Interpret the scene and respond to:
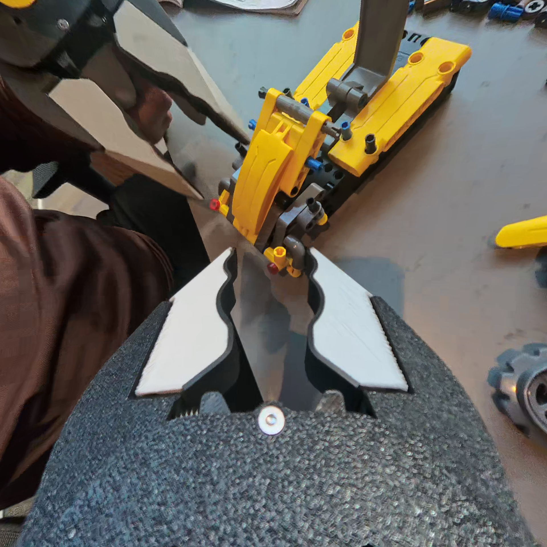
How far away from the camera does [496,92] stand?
127 mm

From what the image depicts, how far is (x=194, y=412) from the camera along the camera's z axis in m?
0.066

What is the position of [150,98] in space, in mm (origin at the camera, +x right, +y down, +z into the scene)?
(-101, -144, 189)

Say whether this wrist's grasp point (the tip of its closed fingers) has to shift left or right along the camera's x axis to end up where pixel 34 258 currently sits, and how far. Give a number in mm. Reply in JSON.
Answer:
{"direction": "left", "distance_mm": 232}

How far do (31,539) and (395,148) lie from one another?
19.9cm

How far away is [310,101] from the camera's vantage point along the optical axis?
13.7cm

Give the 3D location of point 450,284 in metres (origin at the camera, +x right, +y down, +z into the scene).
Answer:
(0.092, 0.006, 0.120)

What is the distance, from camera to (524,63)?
0.125m

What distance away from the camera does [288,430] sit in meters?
0.050

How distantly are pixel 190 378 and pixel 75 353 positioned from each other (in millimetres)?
246

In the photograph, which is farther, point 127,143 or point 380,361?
point 127,143

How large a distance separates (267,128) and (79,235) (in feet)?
0.901

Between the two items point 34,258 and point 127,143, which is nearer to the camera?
point 127,143

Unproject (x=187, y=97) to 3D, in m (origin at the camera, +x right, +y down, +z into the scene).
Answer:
(-0.057, -0.117, 0.153)

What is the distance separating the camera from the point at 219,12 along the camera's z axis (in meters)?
0.247

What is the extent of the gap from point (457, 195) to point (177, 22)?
1.223 feet

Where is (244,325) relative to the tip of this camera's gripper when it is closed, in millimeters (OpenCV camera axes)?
(-20, 51, 12)

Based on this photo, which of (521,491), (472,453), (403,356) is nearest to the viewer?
(472,453)

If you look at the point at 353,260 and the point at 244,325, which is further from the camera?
the point at 244,325

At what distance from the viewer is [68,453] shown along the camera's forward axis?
4.9 cm

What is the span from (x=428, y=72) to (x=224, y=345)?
0.158 metres

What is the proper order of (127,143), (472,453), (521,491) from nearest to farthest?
(472,453) < (521,491) < (127,143)

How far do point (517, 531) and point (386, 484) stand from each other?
0.076ft

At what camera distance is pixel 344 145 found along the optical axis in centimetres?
12.2

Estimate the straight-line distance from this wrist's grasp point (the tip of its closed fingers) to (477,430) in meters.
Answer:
0.121

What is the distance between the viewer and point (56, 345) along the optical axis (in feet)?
0.719

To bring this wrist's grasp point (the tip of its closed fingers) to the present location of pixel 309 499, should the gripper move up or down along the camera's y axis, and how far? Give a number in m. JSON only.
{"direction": "down", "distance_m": 0.054}
